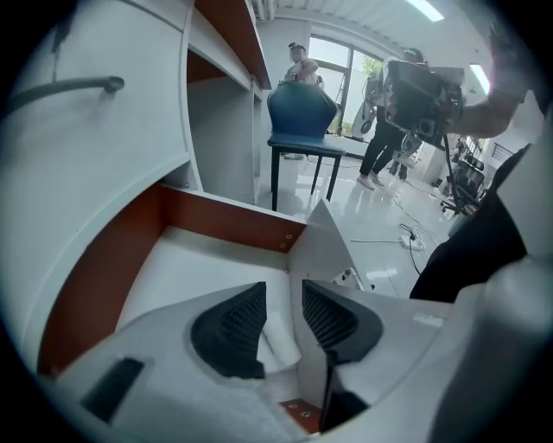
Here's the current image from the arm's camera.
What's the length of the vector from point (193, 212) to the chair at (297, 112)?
~917 mm

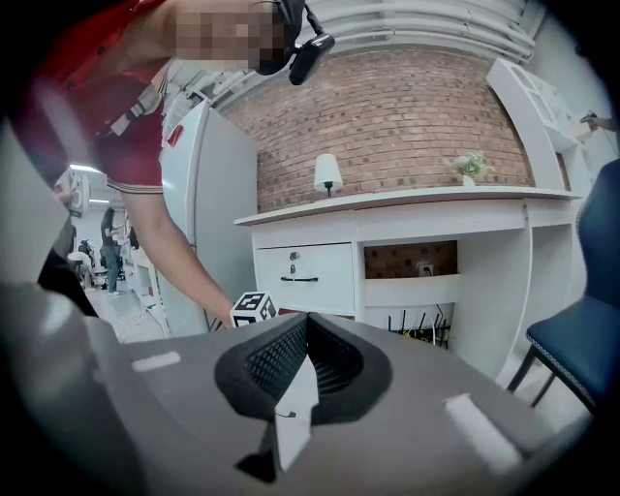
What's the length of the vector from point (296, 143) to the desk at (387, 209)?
~999 mm

